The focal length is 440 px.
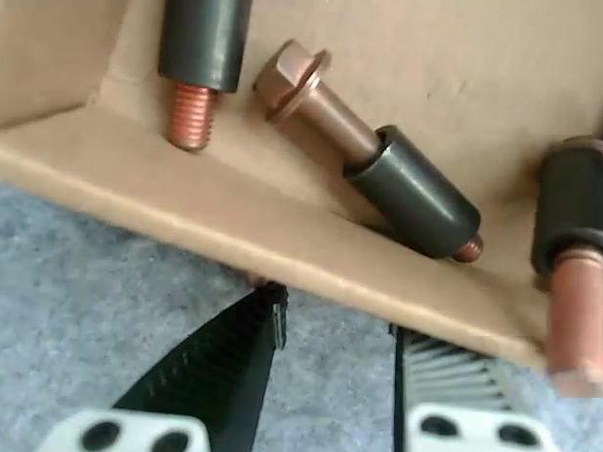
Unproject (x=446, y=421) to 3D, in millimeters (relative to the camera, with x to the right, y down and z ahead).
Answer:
(26, 35, 80)

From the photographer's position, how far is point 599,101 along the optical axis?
0.429 feet

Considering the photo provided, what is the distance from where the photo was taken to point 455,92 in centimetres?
12.5

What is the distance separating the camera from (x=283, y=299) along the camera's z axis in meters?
0.122

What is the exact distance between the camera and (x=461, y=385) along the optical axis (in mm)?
87

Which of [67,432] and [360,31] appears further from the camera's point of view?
[360,31]

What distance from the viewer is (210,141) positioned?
0.393 ft

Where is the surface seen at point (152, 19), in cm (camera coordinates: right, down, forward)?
(-3.8, -5.2, 11.1)

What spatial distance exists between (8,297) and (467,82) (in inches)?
5.43

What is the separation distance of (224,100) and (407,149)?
5.1 centimetres

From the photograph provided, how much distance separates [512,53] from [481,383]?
0.298 ft

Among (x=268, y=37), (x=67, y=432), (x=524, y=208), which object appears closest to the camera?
(x=67, y=432)

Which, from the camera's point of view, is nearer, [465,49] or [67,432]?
[67,432]

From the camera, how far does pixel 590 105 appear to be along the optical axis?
131 mm

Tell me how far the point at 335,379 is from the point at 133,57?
110mm

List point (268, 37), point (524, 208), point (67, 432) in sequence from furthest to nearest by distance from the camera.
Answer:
point (524, 208) > point (268, 37) > point (67, 432)

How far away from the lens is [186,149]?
0.113 metres

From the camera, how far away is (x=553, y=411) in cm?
15.7

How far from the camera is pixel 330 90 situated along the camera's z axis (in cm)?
11.0

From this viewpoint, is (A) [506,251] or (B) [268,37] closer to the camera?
(B) [268,37]

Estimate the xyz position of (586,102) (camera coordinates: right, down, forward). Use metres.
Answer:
(0.085, -0.037, 0.130)

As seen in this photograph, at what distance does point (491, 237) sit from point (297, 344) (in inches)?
2.74

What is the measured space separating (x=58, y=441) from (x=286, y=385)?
7.4 centimetres
